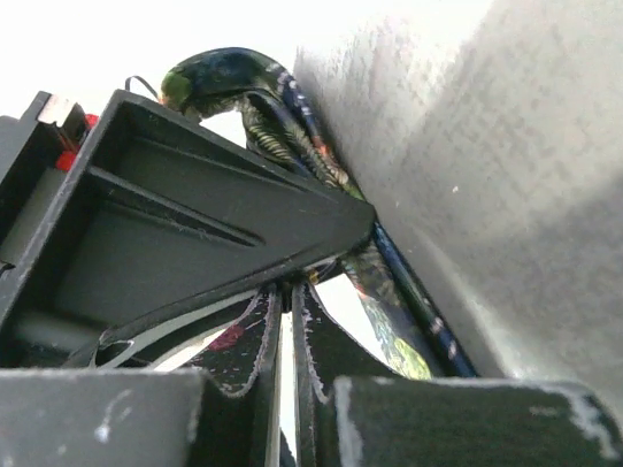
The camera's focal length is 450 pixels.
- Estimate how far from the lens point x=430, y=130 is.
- Close to 10 cm.
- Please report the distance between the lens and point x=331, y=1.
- Maybe 11 cm.
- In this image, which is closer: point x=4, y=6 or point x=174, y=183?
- Point x=174, y=183 is nearer the lens.
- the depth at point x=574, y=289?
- The depth is 8 cm.
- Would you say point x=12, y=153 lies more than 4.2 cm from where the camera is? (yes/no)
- yes
